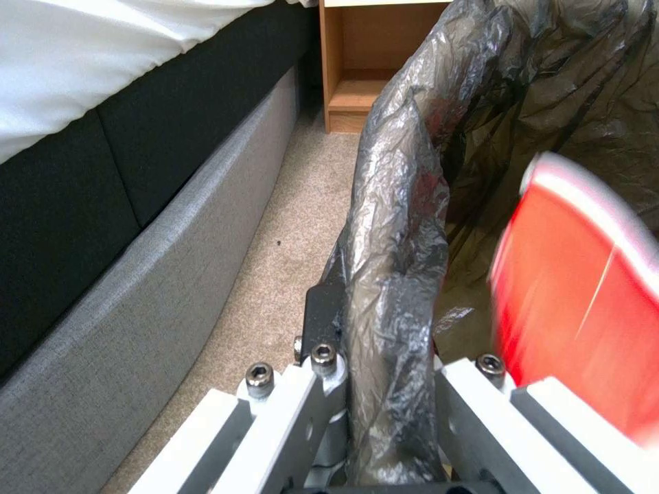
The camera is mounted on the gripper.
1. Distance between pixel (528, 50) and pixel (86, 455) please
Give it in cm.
Roughly 52.5 centimeters
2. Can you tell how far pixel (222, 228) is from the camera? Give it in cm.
Roughly 57.7 centimeters
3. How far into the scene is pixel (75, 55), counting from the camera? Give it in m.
Roughly 0.319 meters
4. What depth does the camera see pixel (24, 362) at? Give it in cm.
Roughly 32.6 centimeters
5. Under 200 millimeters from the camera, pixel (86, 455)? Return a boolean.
False
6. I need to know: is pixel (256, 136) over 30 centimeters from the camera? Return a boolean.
True
